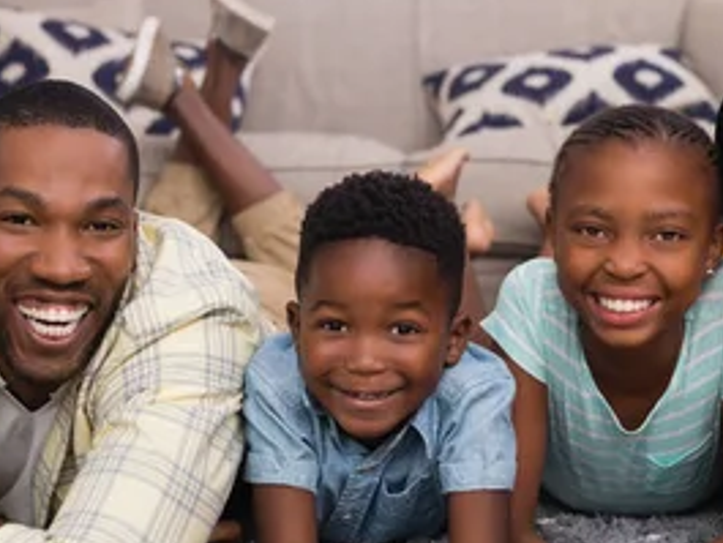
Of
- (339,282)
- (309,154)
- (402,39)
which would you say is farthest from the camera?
(402,39)

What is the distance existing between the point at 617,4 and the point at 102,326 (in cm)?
179

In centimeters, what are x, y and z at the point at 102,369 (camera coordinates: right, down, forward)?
(-24, 9, 130)

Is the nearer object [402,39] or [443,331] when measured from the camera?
[443,331]

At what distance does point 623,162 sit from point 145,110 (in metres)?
1.41

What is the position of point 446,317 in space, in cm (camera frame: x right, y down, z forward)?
(8, 4, 130)

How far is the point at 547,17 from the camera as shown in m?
2.81

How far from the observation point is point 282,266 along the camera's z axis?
2.17 meters

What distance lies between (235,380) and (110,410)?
0.42 feet

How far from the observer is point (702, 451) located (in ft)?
4.82

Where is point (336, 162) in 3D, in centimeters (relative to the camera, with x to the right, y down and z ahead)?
(-4, -19, 235)

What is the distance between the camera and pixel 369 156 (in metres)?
2.38

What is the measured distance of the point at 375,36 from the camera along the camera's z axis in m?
2.83

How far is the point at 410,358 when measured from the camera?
1.27 metres

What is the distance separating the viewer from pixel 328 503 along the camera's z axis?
1412mm

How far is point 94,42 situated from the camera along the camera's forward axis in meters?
2.55

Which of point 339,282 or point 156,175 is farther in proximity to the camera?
point 156,175

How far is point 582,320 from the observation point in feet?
4.72

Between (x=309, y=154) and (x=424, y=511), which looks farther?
(x=309, y=154)

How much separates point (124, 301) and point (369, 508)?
34cm

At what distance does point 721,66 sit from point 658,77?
0.20 m

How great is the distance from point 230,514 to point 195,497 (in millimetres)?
296

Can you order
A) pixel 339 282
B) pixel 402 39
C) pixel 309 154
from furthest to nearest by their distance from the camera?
1. pixel 402 39
2. pixel 309 154
3. pixel 339 282
